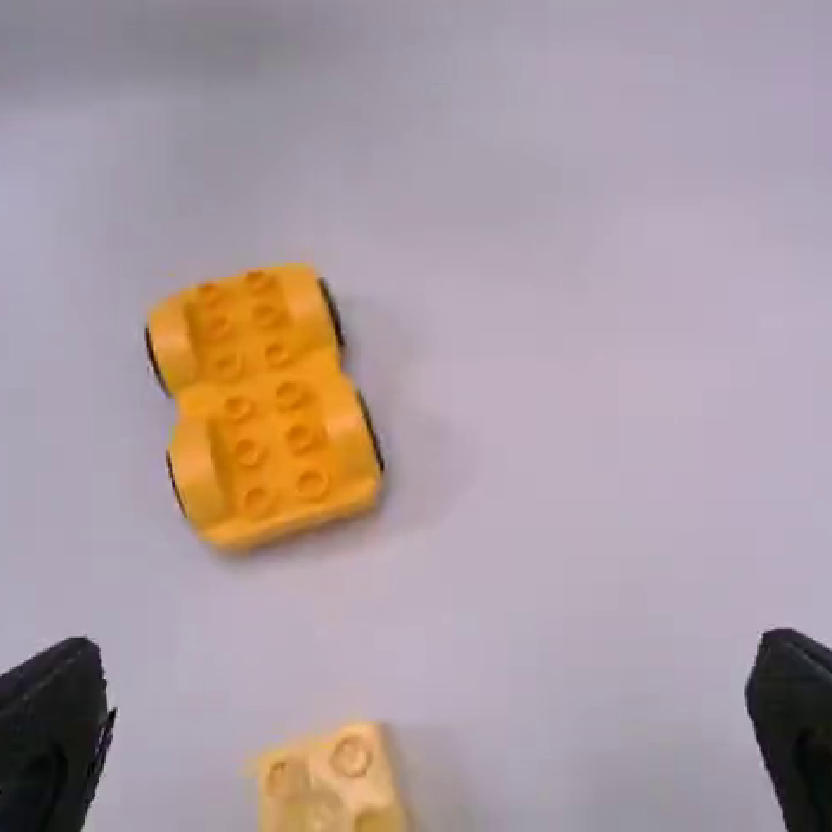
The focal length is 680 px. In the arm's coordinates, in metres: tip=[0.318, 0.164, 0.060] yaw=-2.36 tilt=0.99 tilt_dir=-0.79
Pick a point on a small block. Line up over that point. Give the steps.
Small block: pixel (331, 779)
Spot straight below the gripper: (430, 747)
Gap right in the image ≈ -0.024 m
Gap up in the image ≈ -0.009 m
Image right, in the arm's axes = (cos(yaw), sin(yaw)) = (cos(-2.36), sin(-2.36)) = (-0.710, -0.704)
Image up, in the arm's axes = (-sin(yaw), cos(yaw)) = (0.704, -0.710)
Move = gap right × image right + gap up × image up = -0.024 × (-0.710, -0.704) + (-0.009) × (0.704, -0.710) = (0.011, 0.023) m
Goal = tip + move = (0.318, 0.164) + (0.011, 0.023) = (0.329, 0.187) m
Distance to move = √(0.011² + 0.023²) = 0.025 m
Lined up before the move (within 0.02 m)? 0.025 ≥ 0.02, so no
